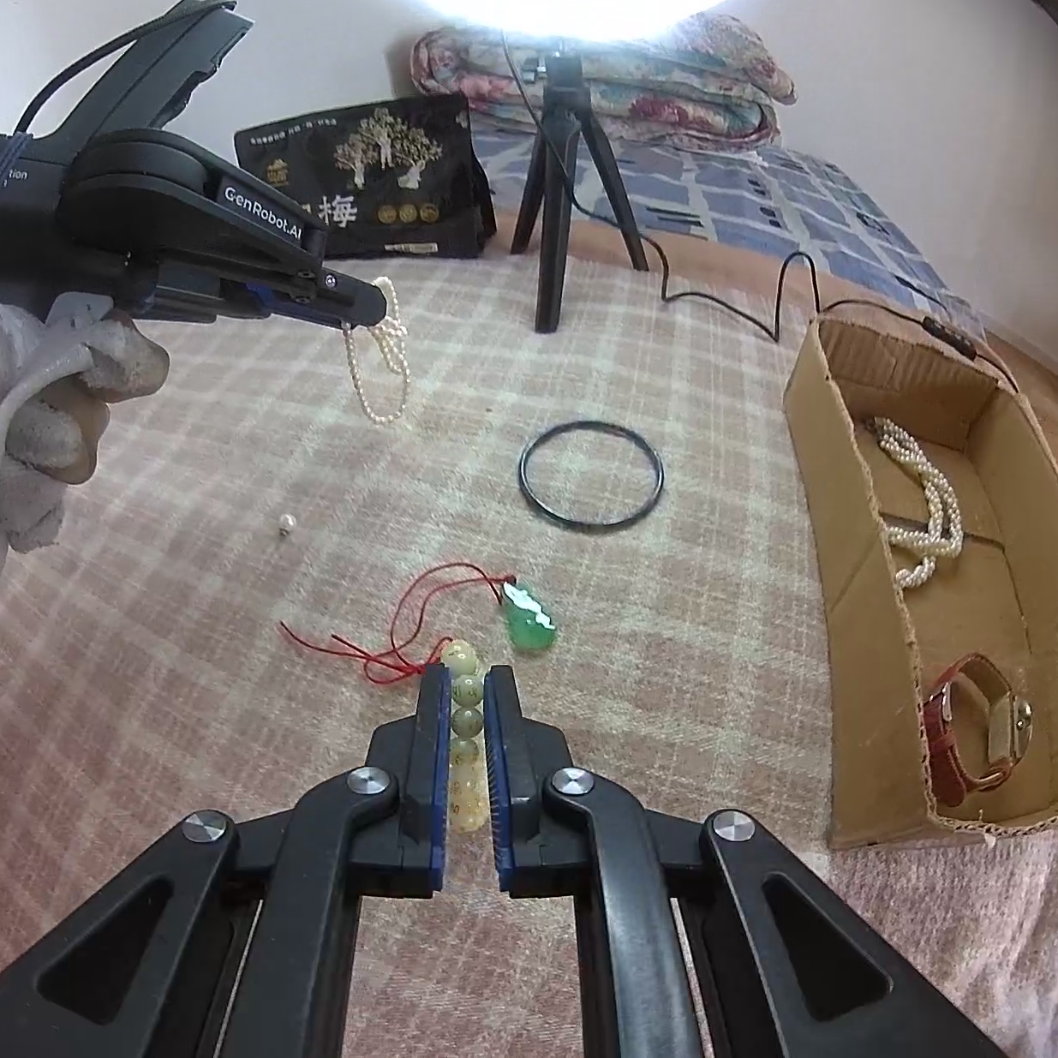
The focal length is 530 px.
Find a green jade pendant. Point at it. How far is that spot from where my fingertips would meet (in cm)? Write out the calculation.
Where the fingertips would meet: pixel (461, 684), depth ≈ 12.9 cm
Green jade pendant: pixel (530, 617), depth ≈ 20.6 cm
Forward = object depth - fingertip depth = 20.6 - 12.9 = 7.7 cm
Right of the fingertips ≈ 2.8 cm
Down from the fingertips ≈ -0.6 cm
Distance = √(forward² + right² + down²) = √(7.7² + 2.8² + (-0.6)²) = 8.2 cm
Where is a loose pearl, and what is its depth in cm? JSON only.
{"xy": [286, 524], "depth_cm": 24.7}
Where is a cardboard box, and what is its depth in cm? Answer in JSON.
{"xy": [872, 690], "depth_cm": 13.4}
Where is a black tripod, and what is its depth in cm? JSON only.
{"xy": [561, 194], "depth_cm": 29.2}
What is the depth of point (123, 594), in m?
0.234
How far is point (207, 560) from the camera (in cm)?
24.1
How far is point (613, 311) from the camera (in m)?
0.338
